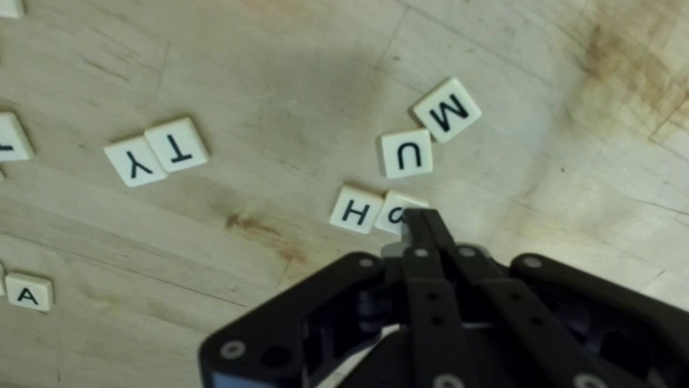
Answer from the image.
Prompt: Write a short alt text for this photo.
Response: A black robotic gripper reaches over a worn wooden surface scattered with white letter tiles.

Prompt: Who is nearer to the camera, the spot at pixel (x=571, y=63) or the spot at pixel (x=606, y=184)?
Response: The spot at pixel (x=571, y=63) is closer to the camera.

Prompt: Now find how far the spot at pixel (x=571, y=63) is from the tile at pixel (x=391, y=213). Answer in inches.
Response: About 3.4 inches, straight-line.

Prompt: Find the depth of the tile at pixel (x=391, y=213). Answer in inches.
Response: Maybe 6.8 inches.

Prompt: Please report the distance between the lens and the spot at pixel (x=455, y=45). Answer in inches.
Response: Approximately 5.4 inches.

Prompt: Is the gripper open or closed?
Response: The gripper looks closed, with its fingers together.

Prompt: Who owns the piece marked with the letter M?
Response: I can't tell from the photo who owns it.

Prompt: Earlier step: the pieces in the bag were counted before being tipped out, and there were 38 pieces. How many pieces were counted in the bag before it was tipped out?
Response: 38 pieces

